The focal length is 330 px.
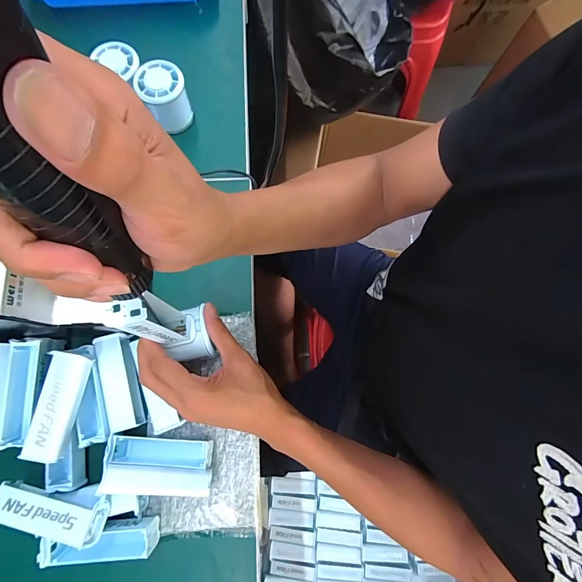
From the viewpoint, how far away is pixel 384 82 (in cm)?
73.6

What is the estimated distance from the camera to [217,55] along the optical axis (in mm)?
468

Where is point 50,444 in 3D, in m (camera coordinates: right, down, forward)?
(-0.227, 0.145, 0.299)

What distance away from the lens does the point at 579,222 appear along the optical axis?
18.4cm

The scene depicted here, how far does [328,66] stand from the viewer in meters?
0.68

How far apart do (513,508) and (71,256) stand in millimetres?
284

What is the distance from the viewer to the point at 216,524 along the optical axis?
1.091 feet

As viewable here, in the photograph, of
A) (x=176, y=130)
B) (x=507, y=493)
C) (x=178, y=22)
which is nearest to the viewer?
(x=507, y=493)

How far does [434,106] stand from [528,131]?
153.4 centimetres

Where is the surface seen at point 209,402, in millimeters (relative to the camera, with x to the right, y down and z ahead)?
(-74, 101, 291)

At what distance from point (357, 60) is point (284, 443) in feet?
2.32

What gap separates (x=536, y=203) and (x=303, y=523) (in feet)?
2.58

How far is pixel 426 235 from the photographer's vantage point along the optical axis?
357 mm

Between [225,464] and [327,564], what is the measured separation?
0.57 m

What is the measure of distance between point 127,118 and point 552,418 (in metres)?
0.26

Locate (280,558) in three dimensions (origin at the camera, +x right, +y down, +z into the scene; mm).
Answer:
(-24, 591, 707)

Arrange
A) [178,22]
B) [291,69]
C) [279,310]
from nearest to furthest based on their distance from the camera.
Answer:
1. [178,22]
2. [291,69]
3. [279,310]

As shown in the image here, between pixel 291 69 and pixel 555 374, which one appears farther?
pixel 291 69

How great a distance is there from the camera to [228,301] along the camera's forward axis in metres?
0.38

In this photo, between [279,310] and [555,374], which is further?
[279,310]

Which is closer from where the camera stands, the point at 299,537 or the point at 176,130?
the point at 176,130

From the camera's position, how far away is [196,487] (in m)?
0.31

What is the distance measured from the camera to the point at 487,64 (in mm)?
1369
